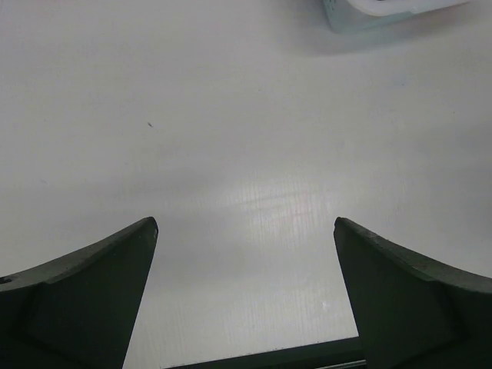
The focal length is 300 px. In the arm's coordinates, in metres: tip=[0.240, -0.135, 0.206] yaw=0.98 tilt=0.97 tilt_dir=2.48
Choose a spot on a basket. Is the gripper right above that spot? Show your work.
Basket: at (384, 11)
Going straight down, the gripper lands at: (229, 218)
Offset right in the image: about 0.138 m
Offset up in the image: about 0.190 m
Image right, in the arm's axes = (cos(yaw), sin(yaw)) = (cos(0.98), sin(0.98)) = (0.557, 0.830)
Image up, in the arm's axes = (-sin(yaw), cos(yaw)) = (-0.830, 0.557)
Move = offset right * image right + offset up * image up = 0.138 * (0.557, 0.830) + 0.190 * (-0.830, 0.557) = (-0.081, 0.220) m
Goal = tip + move = (0.240, -0.135) + (-0.081, 0.220) = (0.159, 0.085) m
Distance to move = sqrt((-0.081)^2 + 0.220^2) = 0.234 m
Lined up (within 0.02 m)? 0.234 >= 0.02, so no
